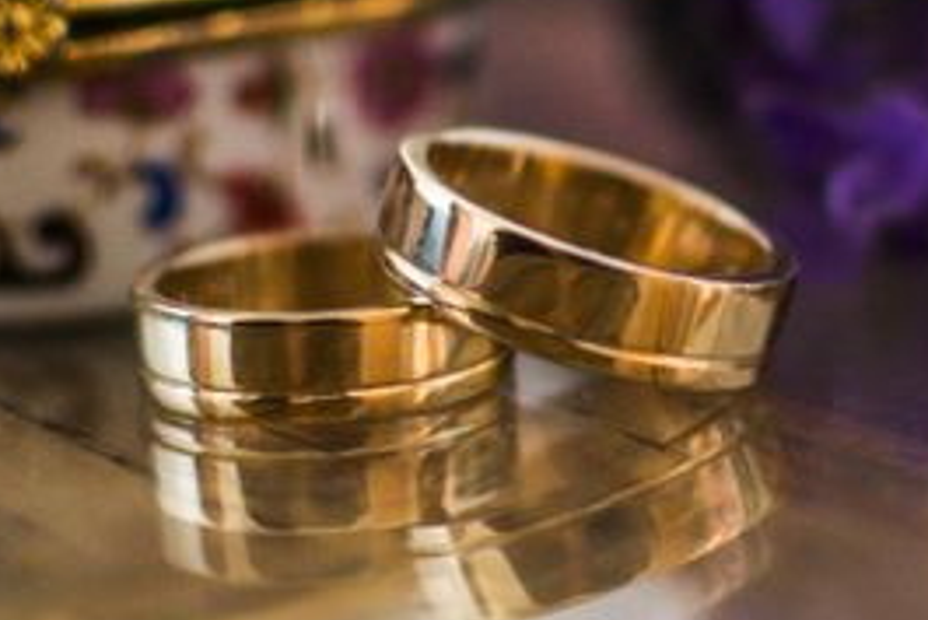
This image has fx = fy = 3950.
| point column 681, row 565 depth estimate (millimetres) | 203 |
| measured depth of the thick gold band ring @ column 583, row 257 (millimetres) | 217 |
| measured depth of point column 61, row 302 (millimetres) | 244 |
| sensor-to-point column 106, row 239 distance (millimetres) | 243 |
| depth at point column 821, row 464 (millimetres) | 218 |
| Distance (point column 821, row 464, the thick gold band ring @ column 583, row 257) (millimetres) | 17 |
